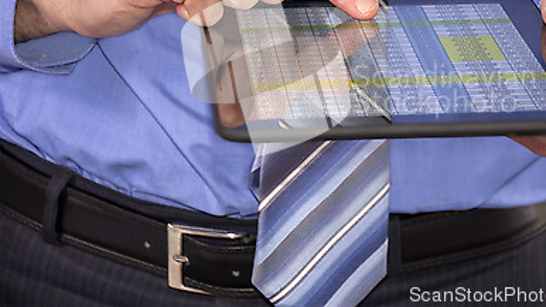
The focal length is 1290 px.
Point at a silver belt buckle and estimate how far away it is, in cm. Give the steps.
Location: (181, 258)
Endpoints: (167, 283), (205, 228)
Span in pixels = √((205 − 167)² + (283 − 228)²) = 67 px
Real span ≈ 3.8 cm
Distance from the camera = focal length × real span / span in pixels = 1290 × 3.8 / 67 = 73.2 cm
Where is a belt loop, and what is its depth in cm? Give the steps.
Location: (54, 205)
Endpoints: (47, 242), (60, 171)
Span in pixels = √((60 − 47)² + (242 − 171)²) = 72 px
Real span ≈ 4.2 cm
Distance from the camera = focal length × real span / span in pixels = 1290 × 4.2 / 72 = 75.2 cm
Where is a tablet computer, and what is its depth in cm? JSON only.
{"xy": [396, 74], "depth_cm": 63.0}
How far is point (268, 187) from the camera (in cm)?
68.5
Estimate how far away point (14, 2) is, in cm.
69.1
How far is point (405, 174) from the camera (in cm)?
75.0
